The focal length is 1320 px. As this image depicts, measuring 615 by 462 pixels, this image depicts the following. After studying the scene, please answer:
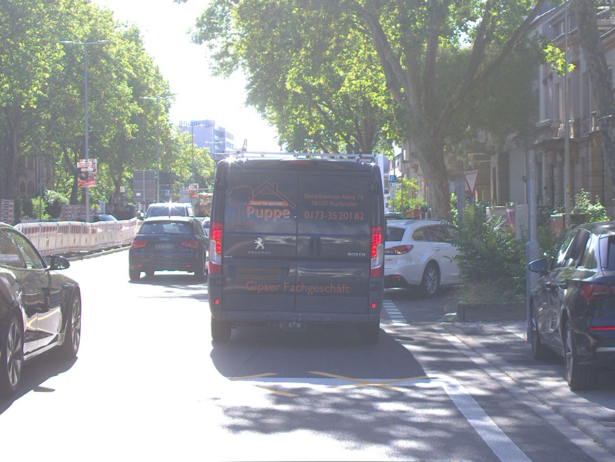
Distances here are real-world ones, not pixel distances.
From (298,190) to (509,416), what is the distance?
5.24 metres

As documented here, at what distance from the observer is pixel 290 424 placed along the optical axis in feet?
31.4

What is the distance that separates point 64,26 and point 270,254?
6395cm

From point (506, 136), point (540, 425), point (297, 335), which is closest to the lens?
point (540, 425)

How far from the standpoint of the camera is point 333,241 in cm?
1464

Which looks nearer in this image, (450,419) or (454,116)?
(450,419)

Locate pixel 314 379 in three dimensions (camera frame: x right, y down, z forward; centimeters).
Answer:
(7, 138, 1233)

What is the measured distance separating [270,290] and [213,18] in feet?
202

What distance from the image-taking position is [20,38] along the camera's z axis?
72748 millimetres

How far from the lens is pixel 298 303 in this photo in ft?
48.2

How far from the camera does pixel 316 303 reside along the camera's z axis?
48.2 feet

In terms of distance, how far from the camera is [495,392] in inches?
454

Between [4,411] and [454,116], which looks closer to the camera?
[4,411]

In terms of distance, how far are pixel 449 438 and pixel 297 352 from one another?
19.0 feet

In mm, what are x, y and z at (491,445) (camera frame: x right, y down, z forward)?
(1217, 1405, 8686)

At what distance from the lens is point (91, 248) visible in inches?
1751

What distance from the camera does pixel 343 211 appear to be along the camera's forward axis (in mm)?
14654

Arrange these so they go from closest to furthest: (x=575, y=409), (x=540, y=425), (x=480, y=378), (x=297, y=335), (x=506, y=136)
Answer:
(x=540, y=425) < (x=575, y=409) < (x=480, y=378) < (x=297, y=335) < (x=506, y=136)

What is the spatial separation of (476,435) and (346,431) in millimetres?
934

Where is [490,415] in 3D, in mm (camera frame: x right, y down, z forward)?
(1402, 1403, 10065)

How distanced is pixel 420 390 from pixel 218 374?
213 cm

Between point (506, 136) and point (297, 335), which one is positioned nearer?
point (297, 335)

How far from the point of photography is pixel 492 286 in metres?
20.1
